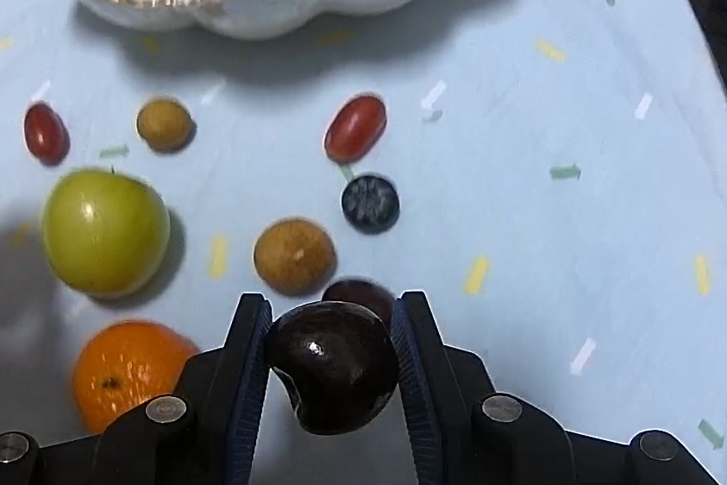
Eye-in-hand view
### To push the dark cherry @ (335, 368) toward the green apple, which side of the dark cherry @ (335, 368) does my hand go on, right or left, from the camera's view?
right

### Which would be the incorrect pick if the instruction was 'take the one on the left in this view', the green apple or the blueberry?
the blueberry

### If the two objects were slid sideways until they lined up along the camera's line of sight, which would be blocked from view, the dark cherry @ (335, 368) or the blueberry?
the blueberry

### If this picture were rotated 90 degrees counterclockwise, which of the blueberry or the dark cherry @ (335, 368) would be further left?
the blueberry

